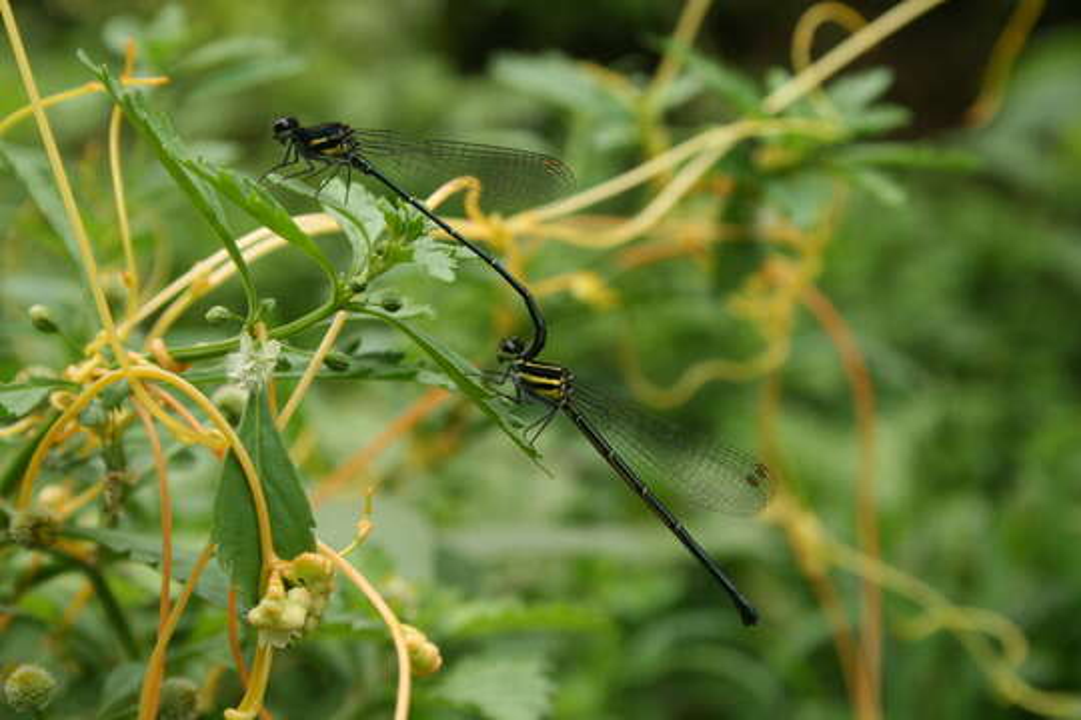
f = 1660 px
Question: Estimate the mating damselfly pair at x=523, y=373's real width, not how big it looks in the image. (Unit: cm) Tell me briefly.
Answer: Something like 2.3 centimeters.

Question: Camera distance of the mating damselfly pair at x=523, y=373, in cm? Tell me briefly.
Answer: Close to 17.6 centimeters.

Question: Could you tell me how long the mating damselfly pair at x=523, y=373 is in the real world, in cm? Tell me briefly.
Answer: I'd put the mating damselfly pair at x=523, y=373 at 7.9 centimeters.

